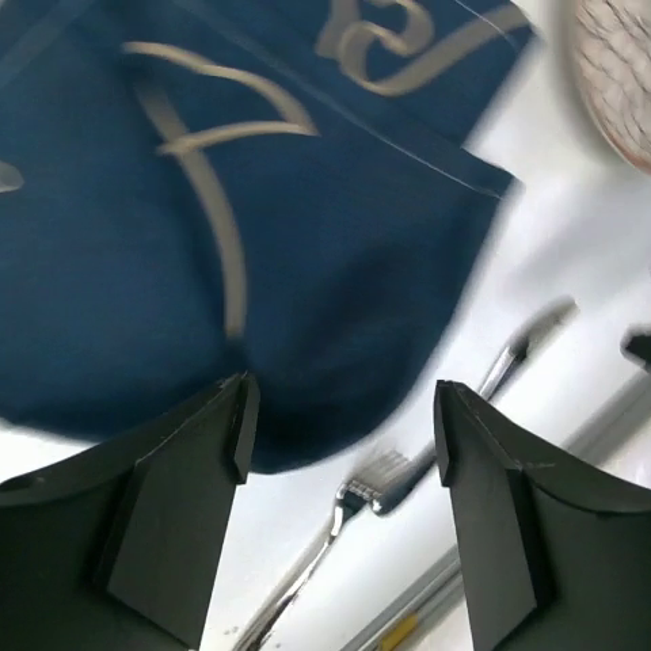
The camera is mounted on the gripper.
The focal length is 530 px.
Please say distance from gripper finger tip until the cloth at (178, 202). (in m) A rough figure will do.
0.18 metres
